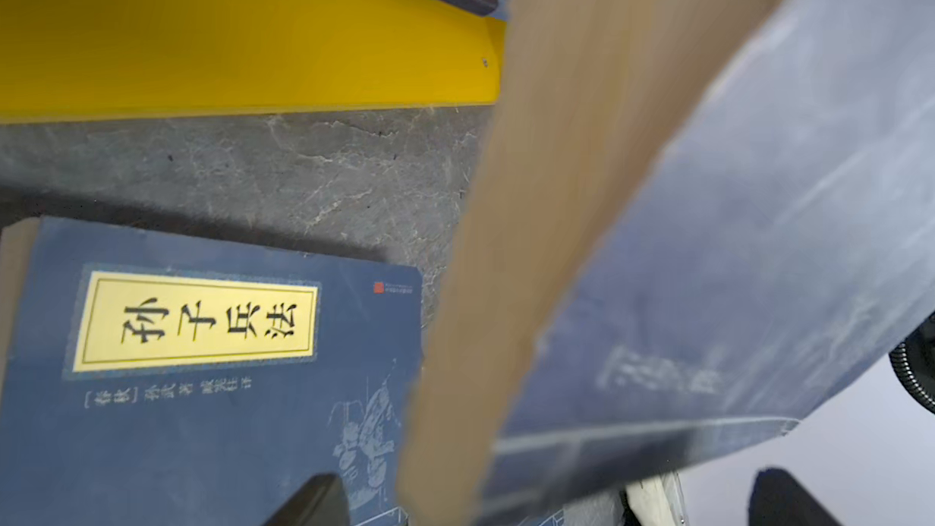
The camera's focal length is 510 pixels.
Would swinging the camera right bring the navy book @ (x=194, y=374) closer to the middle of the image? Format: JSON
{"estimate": "no"}
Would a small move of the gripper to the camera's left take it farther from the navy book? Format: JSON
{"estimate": "no"}
